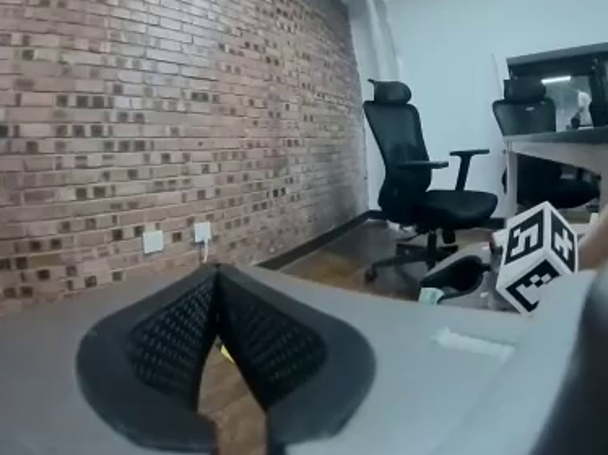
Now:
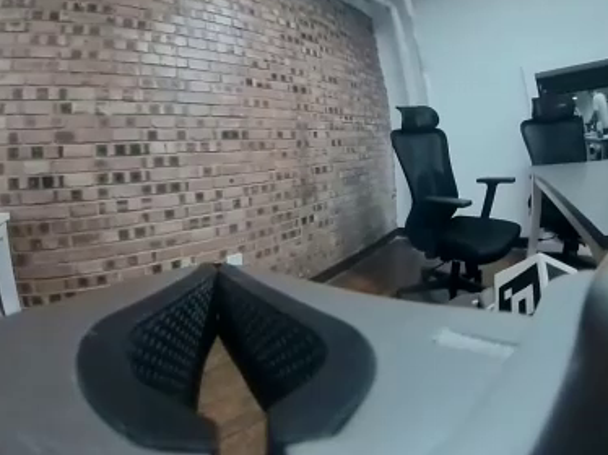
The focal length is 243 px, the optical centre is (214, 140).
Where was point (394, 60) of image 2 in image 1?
[367, 45]
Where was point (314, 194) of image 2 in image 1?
[286, 166]
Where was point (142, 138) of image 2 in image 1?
[106, 91]
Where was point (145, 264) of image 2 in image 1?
[104, 228]
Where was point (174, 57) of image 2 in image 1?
[146, 14]
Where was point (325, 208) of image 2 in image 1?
[297, 182]
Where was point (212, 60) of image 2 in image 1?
[184, 22]
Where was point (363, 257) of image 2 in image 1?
[335, 236]
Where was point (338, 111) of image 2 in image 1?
[311, 87]
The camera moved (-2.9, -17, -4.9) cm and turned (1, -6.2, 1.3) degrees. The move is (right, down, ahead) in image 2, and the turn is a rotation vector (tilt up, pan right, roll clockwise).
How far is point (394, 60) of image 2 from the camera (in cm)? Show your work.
In image 1: (367, 45)
Lens distortion: too large to triangulate
Depth ~ 213.9 cm
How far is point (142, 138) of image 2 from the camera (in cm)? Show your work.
In image 1: (106, 91)
Lens distortion: too large to triangulate
Depth ~ 105.2 cm
